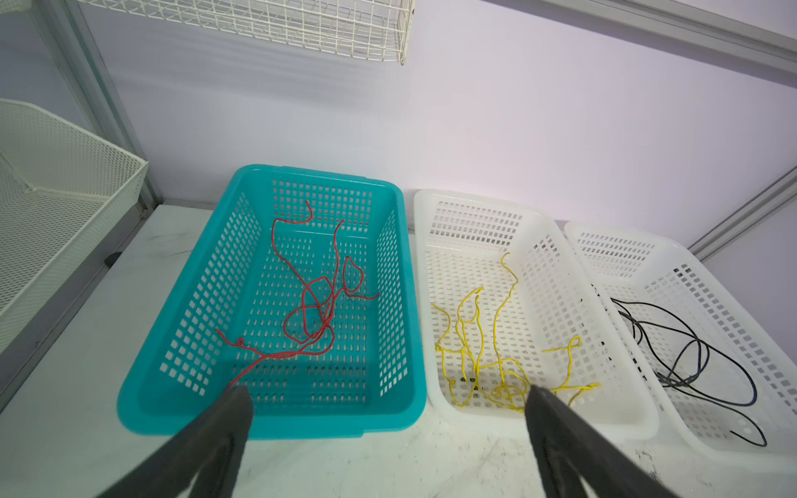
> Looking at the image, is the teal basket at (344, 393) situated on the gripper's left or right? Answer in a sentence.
Relative to the end effector, the teal basket at (344, 393) falls on the left.
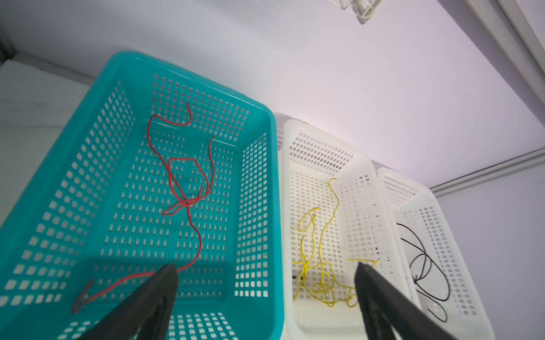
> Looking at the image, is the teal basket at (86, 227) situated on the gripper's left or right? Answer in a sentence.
Relative to the end effector, the teal basket at (86, 227) falls on the left.
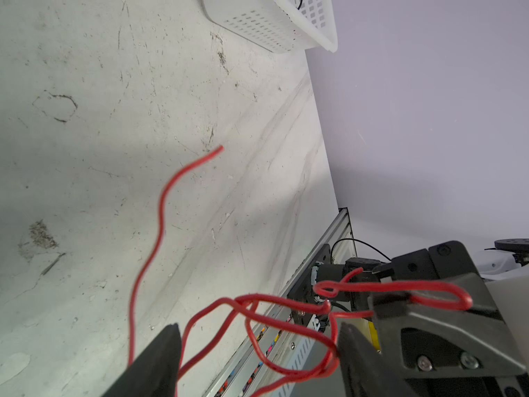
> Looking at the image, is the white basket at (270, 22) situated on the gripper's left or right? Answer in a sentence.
Relative to the end effector, the white basket at (270, 22) falls on the right.
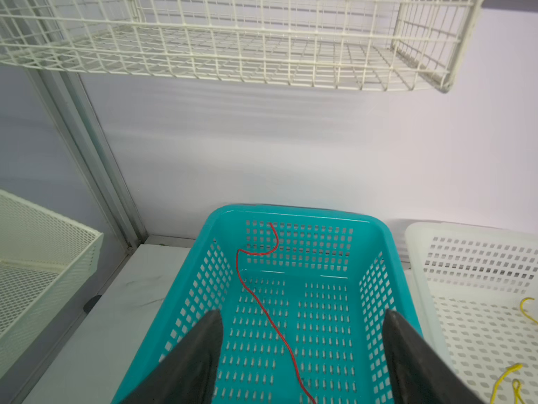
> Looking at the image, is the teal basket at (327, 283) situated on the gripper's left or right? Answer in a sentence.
Relative to the end effector, the teal basket at (327, 283) falls on the right.
